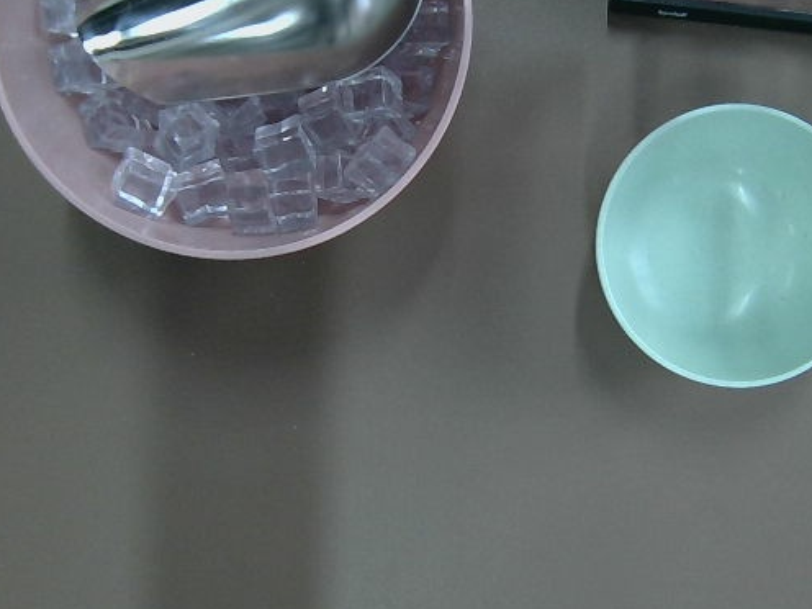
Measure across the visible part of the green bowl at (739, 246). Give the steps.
Real size ≈ 13.6 cm
Edge pixels: (736, 105), (736, 387)
Size in the image = 387 - 105 = 282 px
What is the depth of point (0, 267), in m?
0.399
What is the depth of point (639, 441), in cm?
41.3
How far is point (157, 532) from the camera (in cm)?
40.0
